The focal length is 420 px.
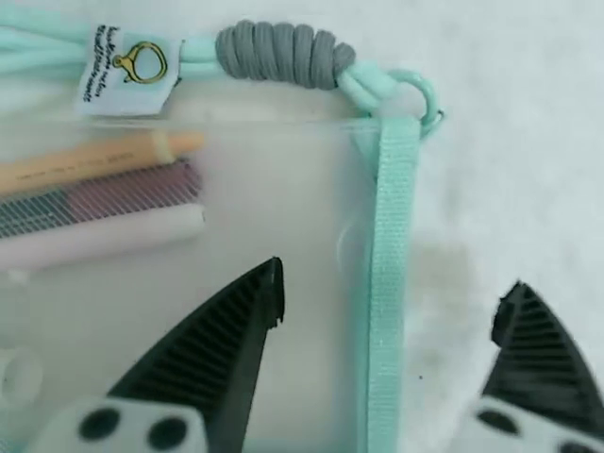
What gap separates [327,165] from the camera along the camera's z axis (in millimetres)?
148

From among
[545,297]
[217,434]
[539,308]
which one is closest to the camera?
[217,434]

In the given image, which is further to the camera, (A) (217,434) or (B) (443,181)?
(B) (443,181)

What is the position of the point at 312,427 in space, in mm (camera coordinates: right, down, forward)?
(0, 72, 152)

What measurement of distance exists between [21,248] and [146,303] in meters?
0.046

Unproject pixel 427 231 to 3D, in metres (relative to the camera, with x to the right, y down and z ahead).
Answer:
(0.040, 0.002, 0.144)

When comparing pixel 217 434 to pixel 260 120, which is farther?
pixel 260 120

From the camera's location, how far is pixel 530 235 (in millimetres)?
140

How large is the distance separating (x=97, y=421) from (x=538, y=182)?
0.446ft

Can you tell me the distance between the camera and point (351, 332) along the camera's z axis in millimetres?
149

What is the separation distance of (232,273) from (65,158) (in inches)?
2.73

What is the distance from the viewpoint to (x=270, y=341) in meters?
0.152

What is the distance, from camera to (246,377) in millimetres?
104

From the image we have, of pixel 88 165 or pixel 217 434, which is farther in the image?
pixel 88 165

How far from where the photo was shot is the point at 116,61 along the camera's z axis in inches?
5.77

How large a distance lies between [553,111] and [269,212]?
3.85 inches

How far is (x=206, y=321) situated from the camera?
0.350 feet

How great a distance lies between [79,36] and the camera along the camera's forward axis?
14.8 cm

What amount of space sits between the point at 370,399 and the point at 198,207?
8.8 centimetres

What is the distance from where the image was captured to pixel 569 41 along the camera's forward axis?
13.3cm

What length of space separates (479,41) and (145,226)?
0.124m

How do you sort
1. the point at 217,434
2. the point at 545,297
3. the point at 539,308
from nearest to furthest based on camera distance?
the point at 217,434 → the point at 539,308 → the point at 545,297

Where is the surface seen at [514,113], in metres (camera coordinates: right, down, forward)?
(0.065, -0.036, 0.136)
